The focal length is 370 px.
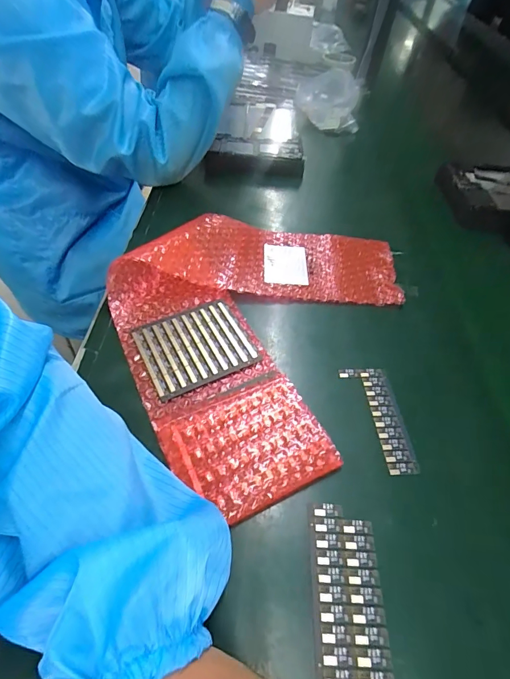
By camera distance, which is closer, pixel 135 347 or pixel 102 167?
pixel 135 347

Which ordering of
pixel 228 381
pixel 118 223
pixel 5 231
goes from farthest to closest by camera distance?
pixel 118 223, pixel 5 231, pixel 228 381

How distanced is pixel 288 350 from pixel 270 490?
0.453ft

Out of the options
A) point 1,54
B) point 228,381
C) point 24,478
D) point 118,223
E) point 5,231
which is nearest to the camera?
point 24,478

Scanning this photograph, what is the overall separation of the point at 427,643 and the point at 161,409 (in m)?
0.241

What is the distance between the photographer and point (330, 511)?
26.9cm

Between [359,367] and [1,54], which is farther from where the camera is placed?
[1,54]

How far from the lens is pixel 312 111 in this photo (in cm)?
68.5

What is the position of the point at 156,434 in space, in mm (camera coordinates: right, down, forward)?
(-78, 76, 298)

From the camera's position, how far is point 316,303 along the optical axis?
402 millimetres

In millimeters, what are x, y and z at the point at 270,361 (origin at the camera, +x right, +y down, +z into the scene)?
(15, 21, 349)

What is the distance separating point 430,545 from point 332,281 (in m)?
0.266

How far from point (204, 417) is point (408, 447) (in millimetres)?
168

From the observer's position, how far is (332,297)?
1.330ft

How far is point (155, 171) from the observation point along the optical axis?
495 millimetres

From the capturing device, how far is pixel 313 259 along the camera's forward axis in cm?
44.2

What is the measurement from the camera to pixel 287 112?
67.6 centimetres

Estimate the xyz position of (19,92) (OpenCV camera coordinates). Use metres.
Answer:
(-0.269, -0.282, 0.427)

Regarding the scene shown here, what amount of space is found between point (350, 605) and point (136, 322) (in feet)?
0.944

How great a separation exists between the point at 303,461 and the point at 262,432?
1.49 inches

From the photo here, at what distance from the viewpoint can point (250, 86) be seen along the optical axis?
71.9cm

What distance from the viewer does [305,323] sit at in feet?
1.255

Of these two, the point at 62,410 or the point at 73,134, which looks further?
the point at 73,134
